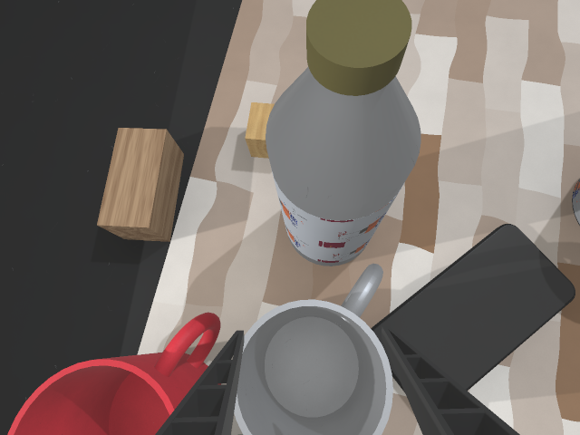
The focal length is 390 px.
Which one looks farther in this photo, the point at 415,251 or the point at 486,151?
the point at 486,151

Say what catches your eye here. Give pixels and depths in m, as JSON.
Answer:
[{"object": "cube", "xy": [257, 129], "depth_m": 0.300}, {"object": "phone", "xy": [481, 306], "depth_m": 0.275}, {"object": "block", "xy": [141, 185], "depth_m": 0.282}, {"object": "bottle", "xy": [343, 130], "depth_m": 0.134}, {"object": "mug", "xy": [315, 369], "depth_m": 0.273}]

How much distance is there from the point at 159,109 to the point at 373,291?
0.848 ft

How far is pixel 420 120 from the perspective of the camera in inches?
13.01

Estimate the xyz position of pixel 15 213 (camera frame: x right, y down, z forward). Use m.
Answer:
(-0.232, -0.003, 0.328)

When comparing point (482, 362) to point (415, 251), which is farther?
point (415, 251)

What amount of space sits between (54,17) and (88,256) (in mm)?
254

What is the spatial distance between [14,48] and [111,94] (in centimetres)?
11.9

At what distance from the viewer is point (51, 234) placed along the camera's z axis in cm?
32.0

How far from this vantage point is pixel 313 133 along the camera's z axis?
0.462 feet

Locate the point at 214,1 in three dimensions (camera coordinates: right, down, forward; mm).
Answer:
(-75, -214, 383)

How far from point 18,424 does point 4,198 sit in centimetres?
21.9

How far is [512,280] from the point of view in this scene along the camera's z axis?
28.0 cm

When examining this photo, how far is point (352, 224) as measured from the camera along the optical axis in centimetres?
18.8

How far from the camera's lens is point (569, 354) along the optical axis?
271mm

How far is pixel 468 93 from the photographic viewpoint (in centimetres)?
33.5

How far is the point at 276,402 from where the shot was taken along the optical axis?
0.863 feet

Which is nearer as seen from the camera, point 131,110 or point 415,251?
point 415,251
